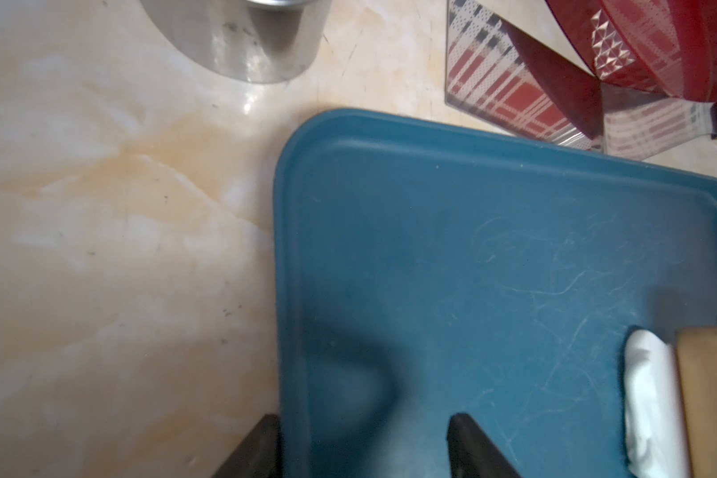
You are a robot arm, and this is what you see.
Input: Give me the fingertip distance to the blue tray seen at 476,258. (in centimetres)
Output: About 8.5 centimetres
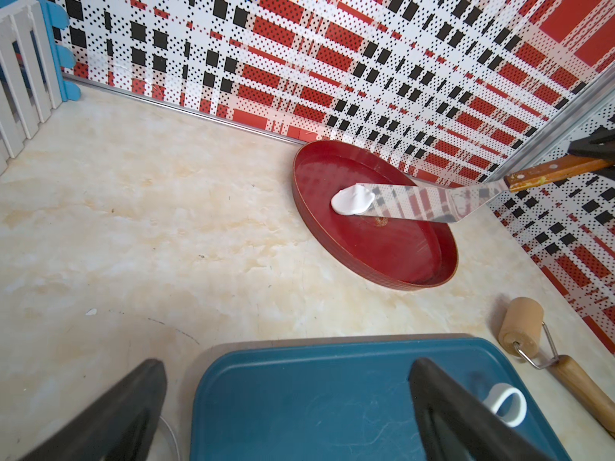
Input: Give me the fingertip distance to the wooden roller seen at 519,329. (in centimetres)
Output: About 40.2 centimetres
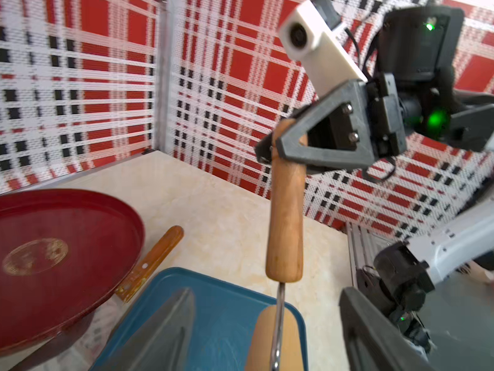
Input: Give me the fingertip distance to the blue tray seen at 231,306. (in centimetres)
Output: About 30.9 centimetres
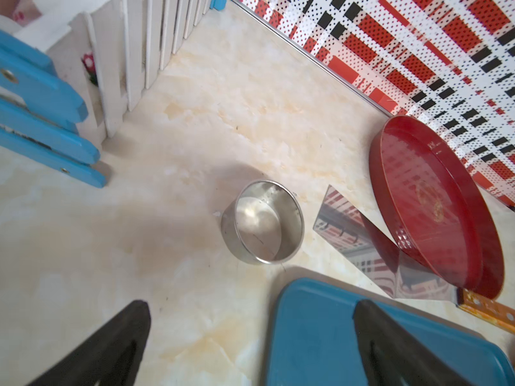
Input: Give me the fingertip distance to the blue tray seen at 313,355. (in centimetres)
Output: About 14.5 centimetres
